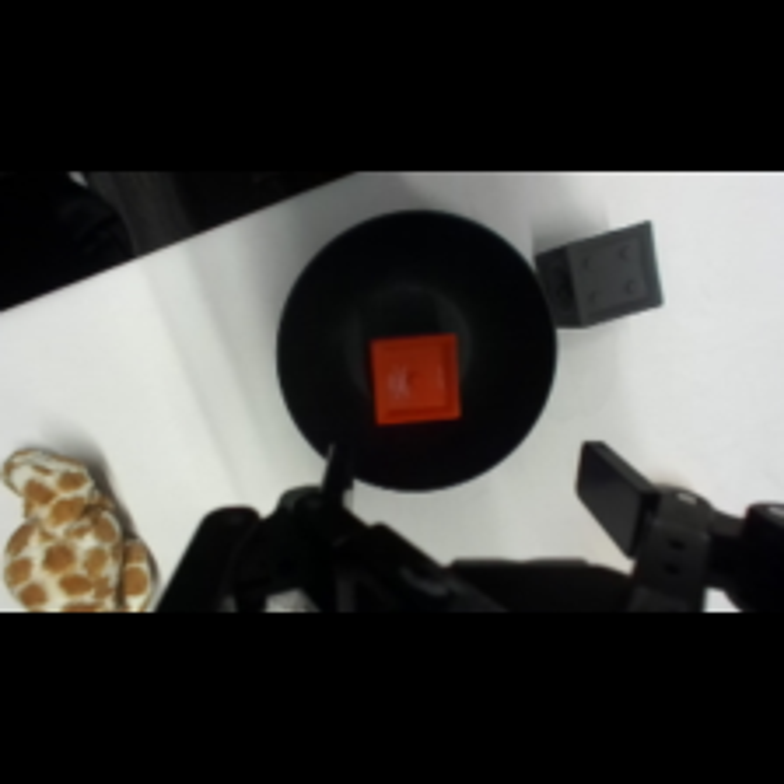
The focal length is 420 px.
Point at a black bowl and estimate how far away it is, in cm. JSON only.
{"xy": [407, 274], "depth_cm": 31.8}
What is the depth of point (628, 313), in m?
0.280
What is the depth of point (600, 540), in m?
0.364
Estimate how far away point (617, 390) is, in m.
0.342
